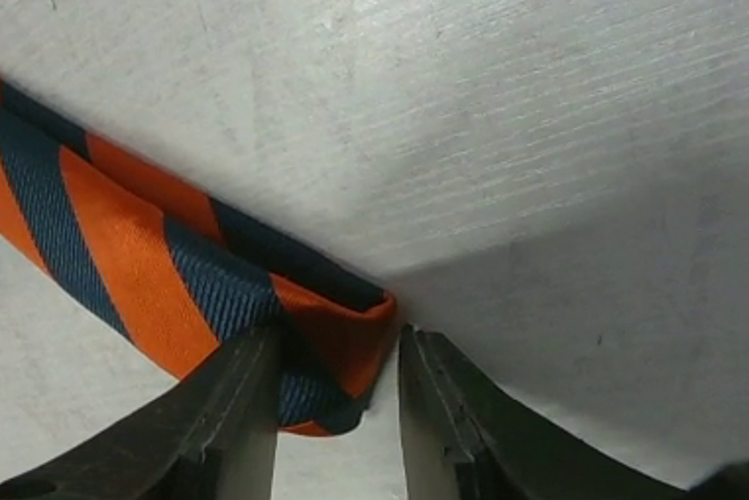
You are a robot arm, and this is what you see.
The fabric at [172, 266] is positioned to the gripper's left.
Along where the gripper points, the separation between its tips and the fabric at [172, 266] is 1.4 centimetres.
